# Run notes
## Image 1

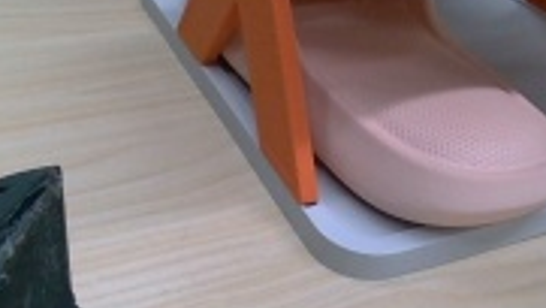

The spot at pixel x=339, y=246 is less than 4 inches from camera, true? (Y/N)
N
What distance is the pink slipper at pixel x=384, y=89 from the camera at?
9.8 inches
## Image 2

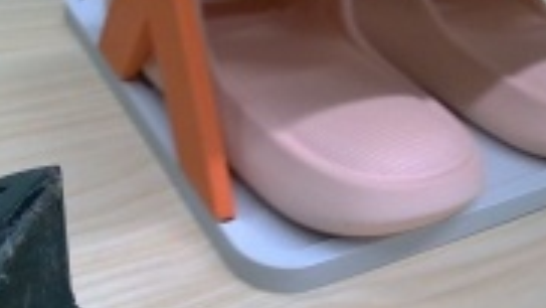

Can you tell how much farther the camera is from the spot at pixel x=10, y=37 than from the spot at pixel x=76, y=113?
2.2 inches
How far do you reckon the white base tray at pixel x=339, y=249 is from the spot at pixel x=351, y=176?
1.1 inches
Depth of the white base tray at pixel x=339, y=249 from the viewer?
9.0 inches
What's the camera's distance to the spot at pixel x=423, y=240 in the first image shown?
9.0 inches
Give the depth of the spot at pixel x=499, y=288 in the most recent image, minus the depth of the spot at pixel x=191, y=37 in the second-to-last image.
-3.1 inches
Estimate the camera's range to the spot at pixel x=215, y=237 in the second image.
9.3 inches
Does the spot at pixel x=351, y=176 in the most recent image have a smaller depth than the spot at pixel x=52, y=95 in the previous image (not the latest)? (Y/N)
Y
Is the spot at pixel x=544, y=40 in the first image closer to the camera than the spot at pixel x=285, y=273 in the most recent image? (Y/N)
N
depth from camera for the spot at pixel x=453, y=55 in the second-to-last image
11.2 inches
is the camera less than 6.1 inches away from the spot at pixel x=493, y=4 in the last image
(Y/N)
N
